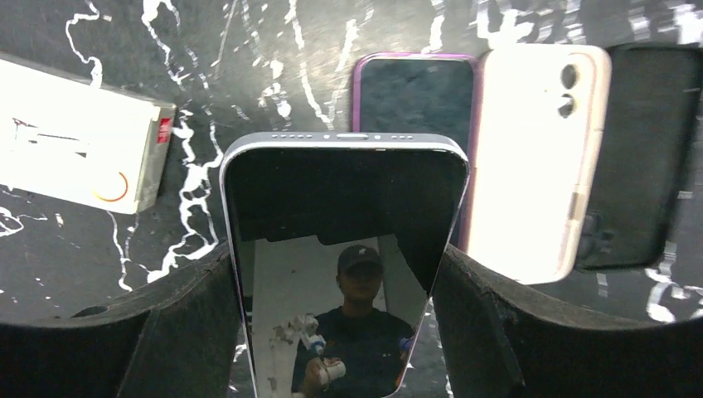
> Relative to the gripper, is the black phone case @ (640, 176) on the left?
no
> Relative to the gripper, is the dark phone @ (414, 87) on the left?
no
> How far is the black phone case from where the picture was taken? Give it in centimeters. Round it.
around 25 cm
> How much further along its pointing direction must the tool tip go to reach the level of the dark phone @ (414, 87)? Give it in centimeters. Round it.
around 10 cm
